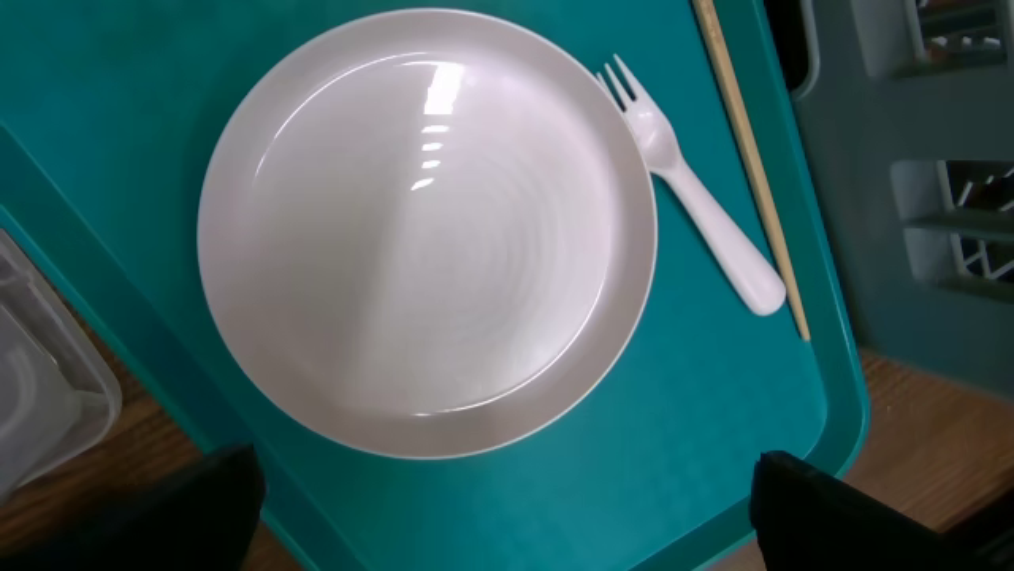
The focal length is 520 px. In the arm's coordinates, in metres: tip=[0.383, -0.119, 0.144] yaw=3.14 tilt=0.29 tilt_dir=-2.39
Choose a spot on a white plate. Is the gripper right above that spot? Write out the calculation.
White plate: pixel (428, 221)
Spot straight below the gripper: (437, 282)
Offset right in the image ≈ -0.003 m
Offset up in the image ≈ 0.027 m
Image right, in the arm's axes = (cos(yaw), sin(yaw)) = (cos(3.14), sin(3.14)) = (-1.000, 0.002)
Image up, in the arm's axes = (-sin(yaw), cos(yaw)) = (-0.002, -1.000)
Move = offset right * image right + offset up * image up = -0.003 * (-1.000, 0.002) + 0.027 * (-0.002, -1.000) = (0.003, -0.027) m
Target = tip + move = (0.383, -0.119) + (0.003, -0.027) = (0.386, -0.146) m
Distance to move = sqrt(0.003^2 + (-0.027)^2) = 0.027 m
Lined up (within 0.02 m)? 0.027 >= 0.02, so no
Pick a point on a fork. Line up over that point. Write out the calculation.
Fork: pixel (751, 275)
Spot straight below the gripper: (437, 282)
Offset right in the image ≈ 0.158 m
Offset up in the image ≈ -0.003 m
Image right, in the arm's axes = (cos(yaw), sin(yaw)) = (cos(3.14), sin(3.14)) = (-1.000, 0.002)
Image up, in the arm's axes = (-sin(yaw), cos(yaw)) = (-0.002, -1.000)
Move = offset right * image right + offset up * image up = 0.158 * (-1.000, 0.002) + (-0.003) * (-0.002, -1.000) = (-0.158, 0.003) m
Target = tip + move = (0.383, -0.119) + (-0.158, 0.003) = (0.225, -0.116) m
Distance to move = sqrt((-0.158)^2 + 0.003^2) = 0.158 m
Lined up before moving (within 0.02 m)? 0.158 >= 0.02, so no
